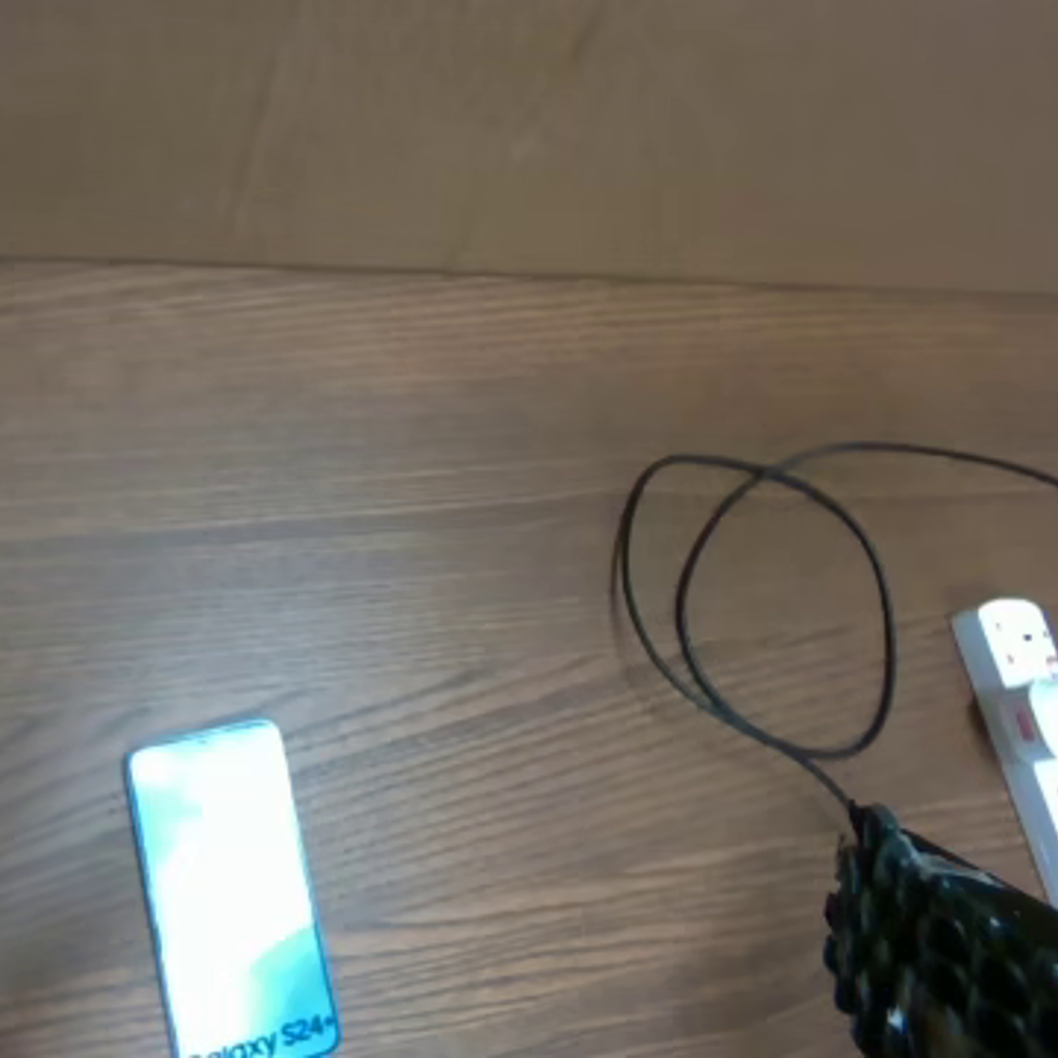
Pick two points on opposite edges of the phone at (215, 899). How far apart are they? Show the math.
True size ≈ 7.5 cm
Endpoints: (151, 911), (311, 883)
Size in the image = √((311 - 151)² + (911 - 883)²) = 162 px
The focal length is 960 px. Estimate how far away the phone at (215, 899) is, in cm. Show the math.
Distance from the camera = focal length · true size / size in the image = 960 · 7.5 / 162 = 44.4 cm
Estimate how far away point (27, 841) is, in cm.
44.1
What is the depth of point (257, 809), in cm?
46.8
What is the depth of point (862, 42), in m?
0.487
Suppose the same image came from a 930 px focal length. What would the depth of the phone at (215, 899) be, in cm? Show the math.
Distance from the camera = focal length · true size / size in the image = 930 · 7.5 / 162 = 43.1 cm
